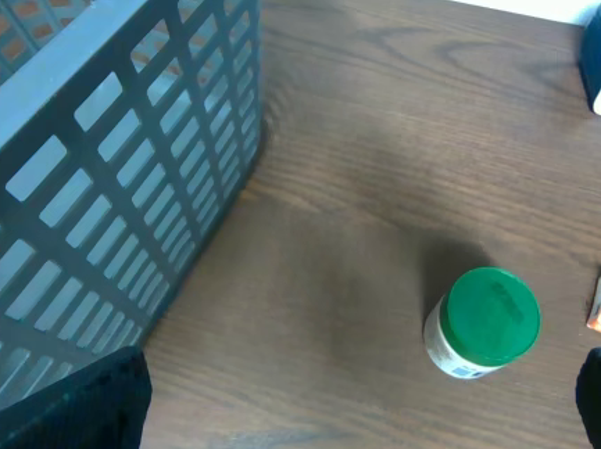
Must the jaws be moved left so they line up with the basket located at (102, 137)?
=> yes
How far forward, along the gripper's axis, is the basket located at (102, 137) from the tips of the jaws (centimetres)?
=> 11.5cm
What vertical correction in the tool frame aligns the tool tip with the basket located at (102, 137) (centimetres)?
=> 1.7cm up
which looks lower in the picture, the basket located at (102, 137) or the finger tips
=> the finger tips
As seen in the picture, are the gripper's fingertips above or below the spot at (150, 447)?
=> above
